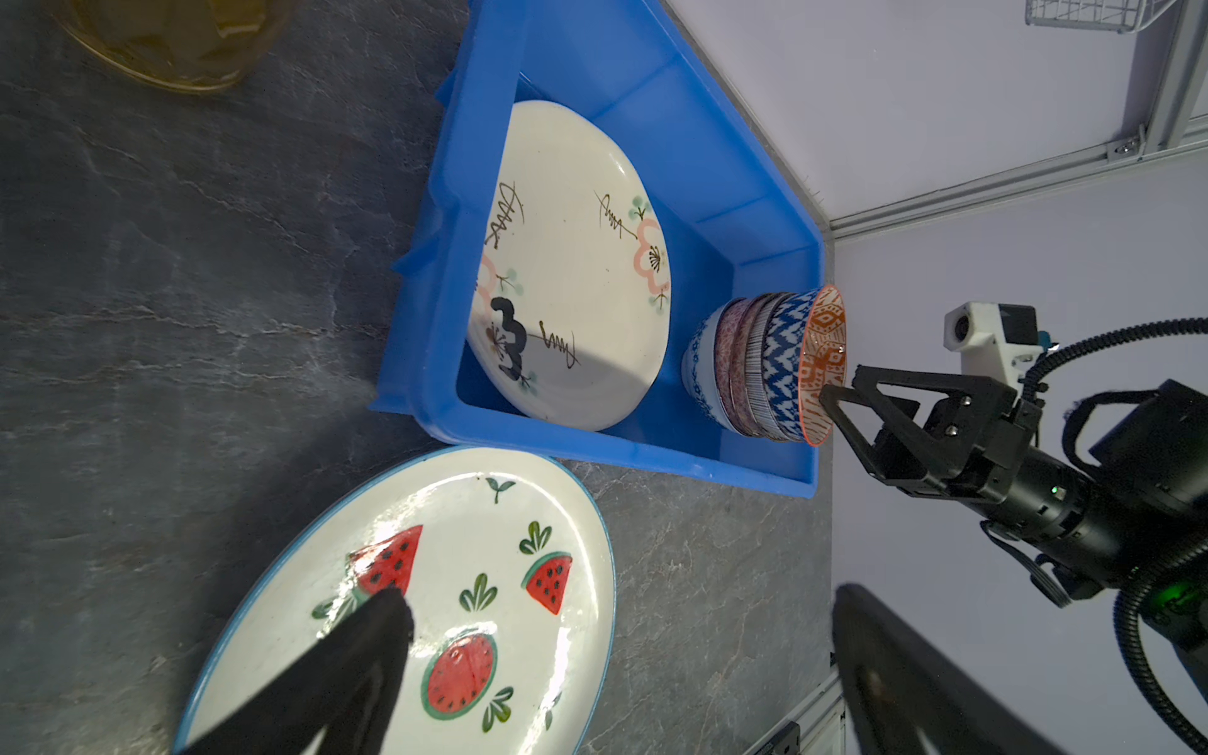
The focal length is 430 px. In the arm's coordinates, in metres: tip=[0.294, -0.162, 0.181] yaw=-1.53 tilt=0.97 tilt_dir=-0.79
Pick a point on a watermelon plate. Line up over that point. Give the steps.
Watermelon plate: pixel (458, 555)
Spot straight below the gripper: (377, 524)
Error right in the image: about 0.040 m
Error up in the image: about -0.022 m
Image right, in the arm's axes = (cos(yaw), sin(yaw)) = (cos(-1.53), sin(-1.53)) = (0.041, -0.999)
Image up, in the arm's axes = (-sin(yaw), cos(yaw)) = (0.999, 0.041)
Move = error right * image right + error up * image up = 0.040 * (0.041, -0.999) + (-0.022) * (0.999, 0.041) = (-0.020, -0.041) m
Goal = tip + move = (0.294, -0.162) + (-0.020, -0.041) = (0.274, -0.203) m
Length of the move = sqrt((-0.020)^2 + (-0.041)^2) = 0.046 m
Lined up before moving (within 0.02 m)? 0.046 >= 0.02, so no
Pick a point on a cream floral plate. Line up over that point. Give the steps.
Cream floral plate: pixel (574, 280)
Spot straight below the gripper: (377, 524)
Error right in the image: about 0.123 m
Error up in the image: about 0.134 m
Image right, in the arm's axes = (cos(yaw), sin(yaw)) = (cos(-1.53), sin(-1.53)) = (0.041, -0.999)
Image up, in the arm's axes = (-sin(yaw), cos(yaw)) = (0.999, 0.041)
Move = error right * image right + error up * image up = 0.123 * (0.041, -0.999) + 0.134 * (0.999, 0.041) = (0.139, -0.117) m
Goal = tip + move = (0.294, -0.162) + (0.139, -0.117) = (0.433, -0.279) m
Length of the move = sqrt(0.139^2 + (-0.117)^2) = 0.182 m
Lined up before moving (within 0.02 m)? 0.182 >= 0.02, so no
